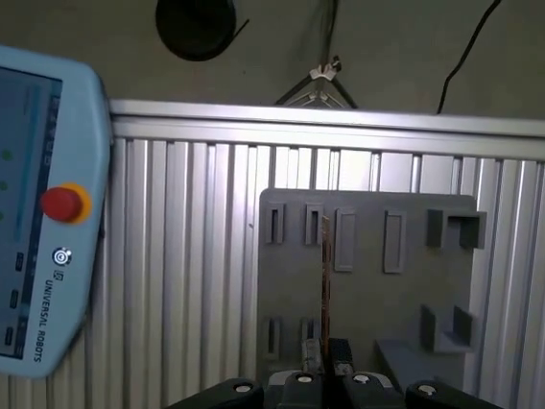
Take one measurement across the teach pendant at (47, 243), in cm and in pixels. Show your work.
True size ≈ 28.9 cm
Opposite edges: (47, 56), (47, 374)
Size in pixels = 374 − 56 = 318 px
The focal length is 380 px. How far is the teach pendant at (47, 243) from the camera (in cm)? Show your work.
Distance from the camera = focal length × true size ÷ size in pixels = 380 × 28.9 ÷ 318 = 34.5 cm
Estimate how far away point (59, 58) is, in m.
0.328
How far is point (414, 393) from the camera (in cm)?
11.2
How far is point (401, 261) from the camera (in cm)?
35.5
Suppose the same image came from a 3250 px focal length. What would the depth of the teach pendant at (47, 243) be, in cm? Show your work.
Distance from the camera = focal length × true size ÷ size in pixels = 3250 × 28.9 ÷ 318 = 295.4 cm
